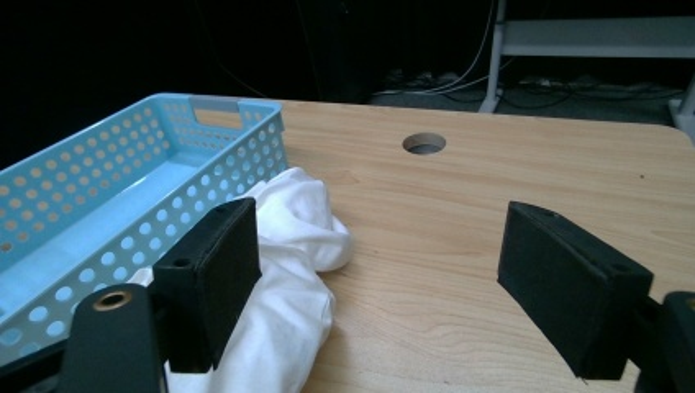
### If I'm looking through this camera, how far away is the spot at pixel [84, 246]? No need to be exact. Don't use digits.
three hundred fifty-eight millimetres

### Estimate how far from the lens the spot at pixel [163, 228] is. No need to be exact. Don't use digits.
two hundred sixty-three millimetres

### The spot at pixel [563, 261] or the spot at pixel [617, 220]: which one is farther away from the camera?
the spot at pixel [617, 220]

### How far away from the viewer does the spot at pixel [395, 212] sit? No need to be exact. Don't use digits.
three hundred thirty-one millimetres

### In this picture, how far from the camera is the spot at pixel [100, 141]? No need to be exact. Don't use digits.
three hundred ninety-six millimetres

